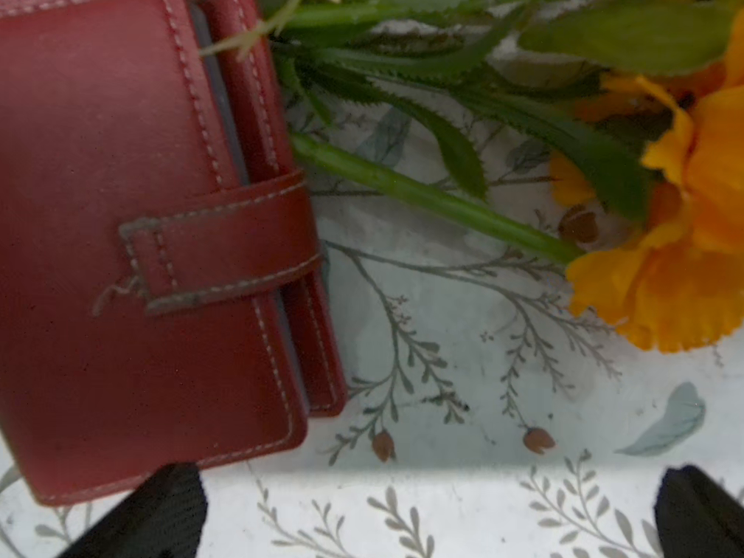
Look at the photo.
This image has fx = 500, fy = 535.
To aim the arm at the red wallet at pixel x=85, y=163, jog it 7.1 centimeters left and 5.1 centimeters up.
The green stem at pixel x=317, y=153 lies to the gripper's left.
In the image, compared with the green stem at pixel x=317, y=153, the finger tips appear lower.
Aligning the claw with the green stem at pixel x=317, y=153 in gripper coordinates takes 2.9 centimeters left and 4.6 centimeters up.
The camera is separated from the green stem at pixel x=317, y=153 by 11.8 centimeters.
